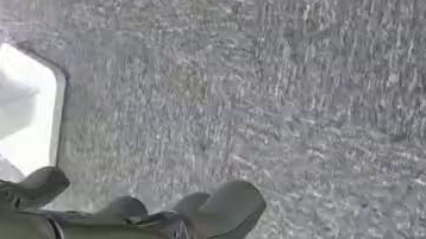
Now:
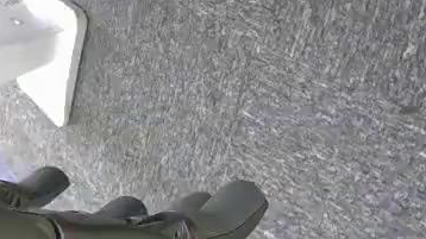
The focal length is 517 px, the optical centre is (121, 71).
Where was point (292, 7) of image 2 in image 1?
[271, 48]
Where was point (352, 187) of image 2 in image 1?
[353, 222]
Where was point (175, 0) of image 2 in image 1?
[153, 51]
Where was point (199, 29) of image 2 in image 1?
[180, 77]
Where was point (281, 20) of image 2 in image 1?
[262, 61]
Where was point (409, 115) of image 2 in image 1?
[401, 143]
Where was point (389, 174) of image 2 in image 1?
[388, 205]
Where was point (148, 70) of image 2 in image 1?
[132, 123]
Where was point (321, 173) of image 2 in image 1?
[320, 211]
